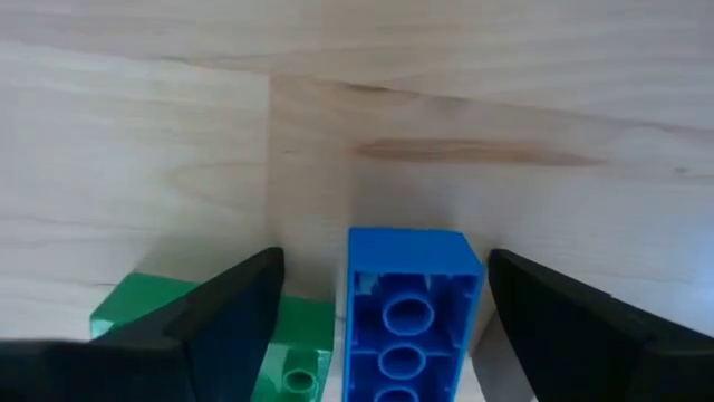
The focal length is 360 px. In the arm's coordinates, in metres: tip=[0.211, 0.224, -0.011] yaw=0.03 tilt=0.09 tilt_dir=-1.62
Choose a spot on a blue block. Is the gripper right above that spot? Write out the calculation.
Blue block: pixel (415, 271)
Going straight down, the gripper lands at: (389, 259)
Offset right in the picture ≈ 0.003 m
Offset up in the picture ≈ 0.013 m (measured parallel to the ground, though from here the point appears below the landing spot)
Picture right, in the arm's axes = (cos(yaw), sin(yaw)) = (cos(0.03), sin(0.03)) = (1.000, 0.030)
Picture up, in the arm's axes = (-sin(yaw), cos(yaw)) = (-0.030, 1.000)
Move = offset right × picture right + offset up × picture up = 0.003 × (1.000, 0.030) + 0.013 × (-0.030, 1.000) = (0.003, 0.013) m
Target = tip + move = (0.211, 0.224) + (0.003, 0.013) = (0.214, 0.237) m
Length of the move = √(0.003² + 0.013²) = 0.013 m
Lined up (within 0.02 m)? 0.013 < 0.02, so yes
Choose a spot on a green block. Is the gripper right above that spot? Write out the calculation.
Green block: pixel (298, 353)
Going straight down, the gripper lands at: (389, 259)
Offset right in the picture ≈ -0.025 m
Offset up in the picture ≈ -0.016 m
Picture right, in the arm's axes = (cos(yaw), sin(yaw)) = (cos(0.03), sin(0.03)) = (1.000, 0.030)
Picture up, in the arm's axes = (-sin(yaw), cos(yaw)) = (-0.030, 1.000)
Move = offset right × picture right + offset up × picture up = -0.025 × (1.000, 0.030) + (-0.016) × (-0.030, 1.000) = (-0.025, -0.017) m
Target = tip + move = (0.211, 0.224) + (-0.025, -0.017) = (0.186, 0.207) m
Length of the move = √((-0.025)² + (-0.017)²) = 0.030 m
Lined up (within 0.02 m)? 0.030 ≥ 0.02, so no
